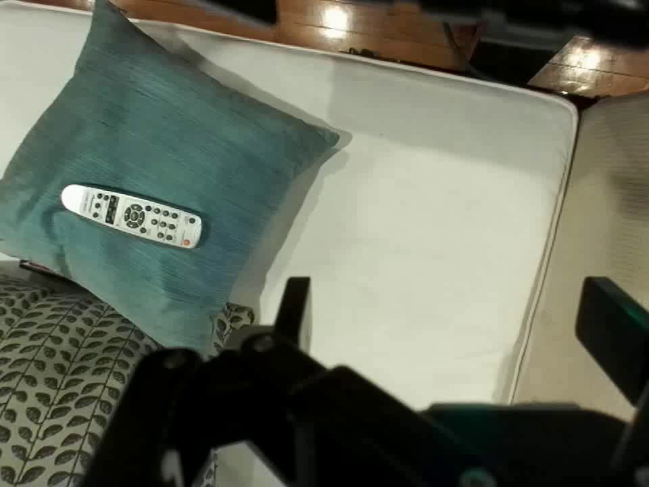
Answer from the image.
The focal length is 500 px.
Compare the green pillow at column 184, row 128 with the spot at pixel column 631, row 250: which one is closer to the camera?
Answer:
The spot at pixel column 631, row 250.
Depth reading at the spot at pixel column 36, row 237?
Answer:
~608 mm.
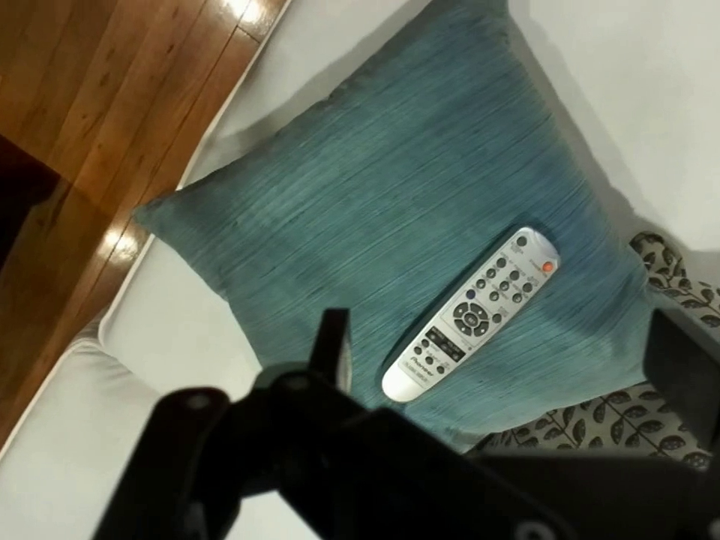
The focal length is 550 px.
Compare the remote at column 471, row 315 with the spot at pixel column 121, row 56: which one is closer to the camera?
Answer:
The remote at column 471, row 315.
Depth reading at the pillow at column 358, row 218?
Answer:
~410 mm.
